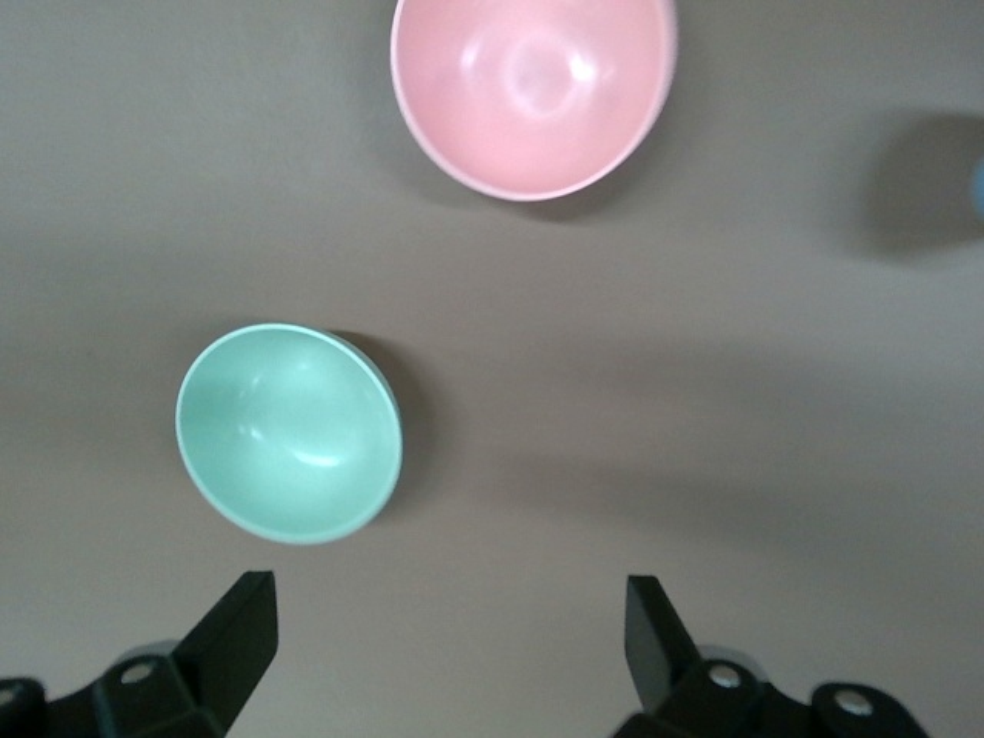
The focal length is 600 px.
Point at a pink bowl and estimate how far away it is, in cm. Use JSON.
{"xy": [528, 99], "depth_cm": 33.1}
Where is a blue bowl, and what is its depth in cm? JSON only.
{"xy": [288, 415], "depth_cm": 39.5}
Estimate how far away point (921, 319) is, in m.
0.353
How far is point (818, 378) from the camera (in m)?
0.367
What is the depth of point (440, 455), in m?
0.400
